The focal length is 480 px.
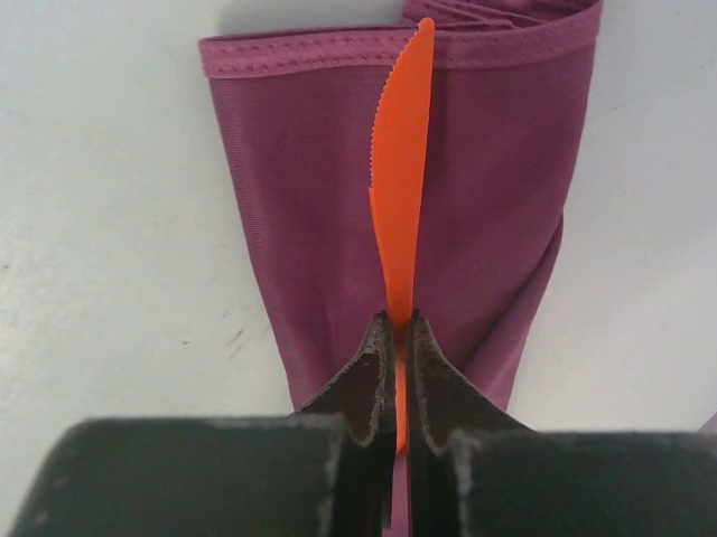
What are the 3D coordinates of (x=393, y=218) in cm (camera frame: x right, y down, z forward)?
(0.9, -1.2, 12.0)

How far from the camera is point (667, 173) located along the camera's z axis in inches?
7.26

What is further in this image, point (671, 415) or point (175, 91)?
point (671, 415)

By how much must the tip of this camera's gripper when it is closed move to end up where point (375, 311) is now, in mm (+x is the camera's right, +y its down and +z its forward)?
(-7, -2, 20)

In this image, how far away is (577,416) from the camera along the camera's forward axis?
0.249 m

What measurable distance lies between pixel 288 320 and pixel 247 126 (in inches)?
2.48

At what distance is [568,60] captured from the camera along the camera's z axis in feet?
0.459

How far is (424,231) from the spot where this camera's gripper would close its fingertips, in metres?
0.032

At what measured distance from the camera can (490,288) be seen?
17.4 centimetres

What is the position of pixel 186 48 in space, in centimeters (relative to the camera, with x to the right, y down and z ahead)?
(-4.1, -5.4, 12.1)

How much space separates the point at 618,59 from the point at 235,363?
0.544 feet

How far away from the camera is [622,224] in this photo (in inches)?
7.51

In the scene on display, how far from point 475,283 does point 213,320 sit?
0.090 m

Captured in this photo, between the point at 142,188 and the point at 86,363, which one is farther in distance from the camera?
the point at 86,363

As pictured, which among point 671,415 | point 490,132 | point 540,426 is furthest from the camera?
point 671,415

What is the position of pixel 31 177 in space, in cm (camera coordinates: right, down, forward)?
(-8.0, -2.2, 12.6)

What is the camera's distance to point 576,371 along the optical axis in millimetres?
229

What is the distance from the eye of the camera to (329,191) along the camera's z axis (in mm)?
145

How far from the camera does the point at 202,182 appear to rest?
0.452 ft

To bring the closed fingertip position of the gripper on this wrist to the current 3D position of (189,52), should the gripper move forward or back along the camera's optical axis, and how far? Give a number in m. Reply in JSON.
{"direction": "back", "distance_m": 0.027}

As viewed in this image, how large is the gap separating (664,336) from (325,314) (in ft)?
0.612

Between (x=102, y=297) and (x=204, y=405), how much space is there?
0.174 ft

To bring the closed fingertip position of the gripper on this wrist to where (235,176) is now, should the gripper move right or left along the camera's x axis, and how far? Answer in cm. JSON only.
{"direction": "left", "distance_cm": 4.7}

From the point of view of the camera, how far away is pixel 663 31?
0.153 meters

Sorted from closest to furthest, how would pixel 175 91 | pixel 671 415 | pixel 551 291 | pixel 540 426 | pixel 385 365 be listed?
pixel 385 365
pixel 175 91
pixel 551 291
pixel 540 426
pixel 671 415

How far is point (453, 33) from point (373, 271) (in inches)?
2.97

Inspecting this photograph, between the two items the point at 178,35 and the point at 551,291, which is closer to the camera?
the point at 178,35
